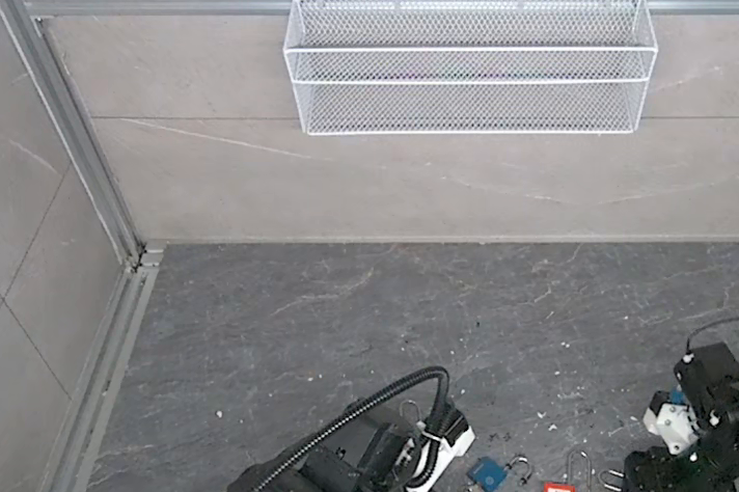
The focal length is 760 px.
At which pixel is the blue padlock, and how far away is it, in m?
(489, 472), 0.971 m
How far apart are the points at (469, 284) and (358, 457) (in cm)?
59.6
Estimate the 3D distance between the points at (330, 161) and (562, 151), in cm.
35.4
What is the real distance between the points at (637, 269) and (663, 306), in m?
0.085
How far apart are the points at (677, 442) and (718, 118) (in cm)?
50.4
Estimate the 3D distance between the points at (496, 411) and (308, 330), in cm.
31.1
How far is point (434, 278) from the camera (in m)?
1.188
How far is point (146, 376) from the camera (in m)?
1.072
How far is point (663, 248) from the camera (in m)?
1.229
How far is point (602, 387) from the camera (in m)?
1.060
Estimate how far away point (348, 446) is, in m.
0.625
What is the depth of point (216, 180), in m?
1.182
